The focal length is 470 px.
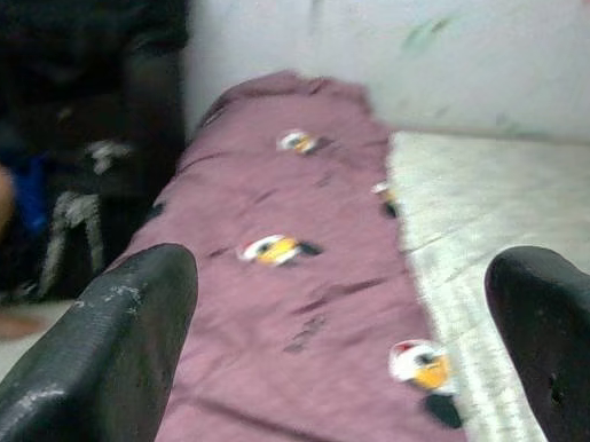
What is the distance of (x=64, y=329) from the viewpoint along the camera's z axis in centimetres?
6.5

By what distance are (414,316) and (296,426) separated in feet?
0.791

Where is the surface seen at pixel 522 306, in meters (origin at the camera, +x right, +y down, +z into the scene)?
(0.043, 0.016, 0.085)

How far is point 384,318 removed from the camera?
610 millimetres

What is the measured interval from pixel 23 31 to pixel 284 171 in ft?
1.939

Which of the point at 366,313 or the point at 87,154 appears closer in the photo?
the point at 366,313

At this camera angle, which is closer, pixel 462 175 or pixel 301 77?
pixel 462 175

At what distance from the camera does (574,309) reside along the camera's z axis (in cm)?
6.8

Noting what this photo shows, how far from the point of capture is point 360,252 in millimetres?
754

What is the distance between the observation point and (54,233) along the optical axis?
1116mm

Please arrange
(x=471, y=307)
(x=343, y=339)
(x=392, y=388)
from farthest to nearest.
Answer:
(x=471, y=307)
(x=343, y=339)
(x=392, y=388)

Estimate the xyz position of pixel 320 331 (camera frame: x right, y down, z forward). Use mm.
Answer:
(33, 142, 590)

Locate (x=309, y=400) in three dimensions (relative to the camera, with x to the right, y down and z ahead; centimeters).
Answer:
(1.6, 19.3, 49.3)

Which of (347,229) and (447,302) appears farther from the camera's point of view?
(347,229)

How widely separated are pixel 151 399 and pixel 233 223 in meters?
0.765

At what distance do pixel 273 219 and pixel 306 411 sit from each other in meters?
0.425

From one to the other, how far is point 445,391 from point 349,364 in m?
0.113

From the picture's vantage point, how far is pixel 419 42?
50.78 inches

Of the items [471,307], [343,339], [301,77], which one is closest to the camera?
[343,339]

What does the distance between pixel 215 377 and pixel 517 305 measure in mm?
473

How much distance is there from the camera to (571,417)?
2.72 inches

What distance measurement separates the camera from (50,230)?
1117 mm

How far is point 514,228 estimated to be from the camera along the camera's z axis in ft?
2.899
